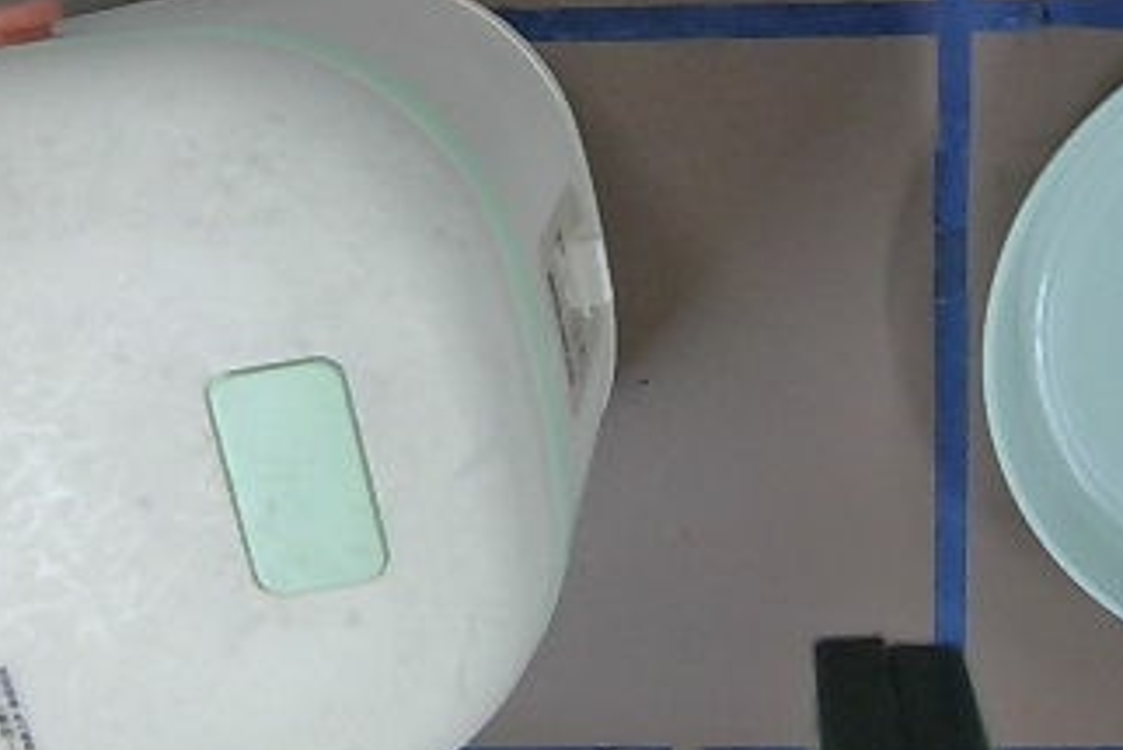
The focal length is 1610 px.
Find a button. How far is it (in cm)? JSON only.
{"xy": [291, 451], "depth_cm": 29.7}
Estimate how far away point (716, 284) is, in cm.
48.2
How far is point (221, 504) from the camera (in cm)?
29.9
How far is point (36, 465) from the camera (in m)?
0.298
